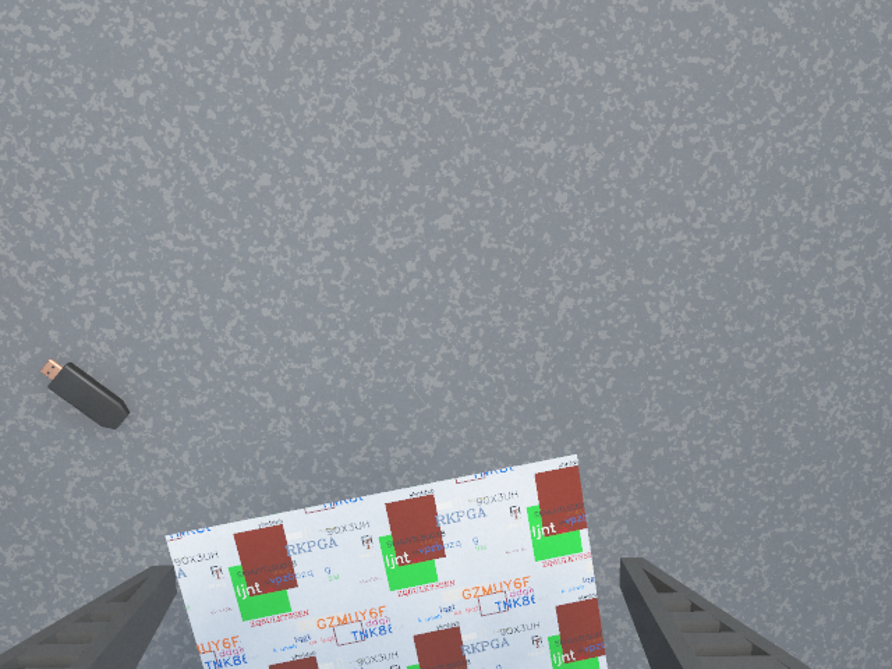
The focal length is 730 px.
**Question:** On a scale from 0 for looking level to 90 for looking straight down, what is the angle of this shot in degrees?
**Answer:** 76

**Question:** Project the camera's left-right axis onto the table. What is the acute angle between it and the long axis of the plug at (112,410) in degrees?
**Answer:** 42

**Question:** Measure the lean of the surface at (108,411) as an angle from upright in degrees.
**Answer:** 88

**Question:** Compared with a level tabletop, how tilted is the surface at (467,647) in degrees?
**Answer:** 0

